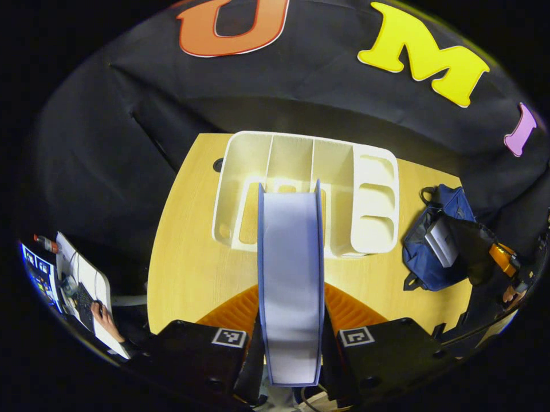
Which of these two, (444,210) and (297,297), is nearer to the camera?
(297,297)

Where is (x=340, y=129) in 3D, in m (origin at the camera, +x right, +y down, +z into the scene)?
(0.174, -0.242, 0.437)

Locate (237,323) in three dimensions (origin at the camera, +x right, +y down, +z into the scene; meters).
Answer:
(-0.024, 0.075, 0.081)

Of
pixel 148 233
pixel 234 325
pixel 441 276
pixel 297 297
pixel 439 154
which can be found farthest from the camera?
pixel 148 233

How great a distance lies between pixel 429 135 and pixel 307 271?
56.7 cm

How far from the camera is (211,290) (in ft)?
1.230

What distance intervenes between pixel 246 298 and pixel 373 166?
33.3 centimetres

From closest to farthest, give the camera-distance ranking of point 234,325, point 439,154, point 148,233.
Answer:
point 234,325 → point 439,154 → point 148,233

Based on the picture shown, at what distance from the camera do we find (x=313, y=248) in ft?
0.375

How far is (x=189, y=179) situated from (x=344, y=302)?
1.693ft

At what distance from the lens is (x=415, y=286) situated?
0.351 meters

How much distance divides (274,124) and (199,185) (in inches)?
11.12

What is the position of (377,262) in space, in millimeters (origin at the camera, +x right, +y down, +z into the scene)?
(269, 172, 406)

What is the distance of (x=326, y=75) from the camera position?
0.280 m

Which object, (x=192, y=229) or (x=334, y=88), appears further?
(x=192, y=229)

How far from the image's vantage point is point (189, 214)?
448 millimetres

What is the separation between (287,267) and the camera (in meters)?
0.111

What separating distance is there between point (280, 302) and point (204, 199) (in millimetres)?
422

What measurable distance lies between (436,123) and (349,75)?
0.290 m

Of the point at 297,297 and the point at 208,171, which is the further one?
the point at 208,171

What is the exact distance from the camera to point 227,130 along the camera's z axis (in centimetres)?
50.4

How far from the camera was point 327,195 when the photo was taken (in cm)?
46.5

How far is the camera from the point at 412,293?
1.154 ft
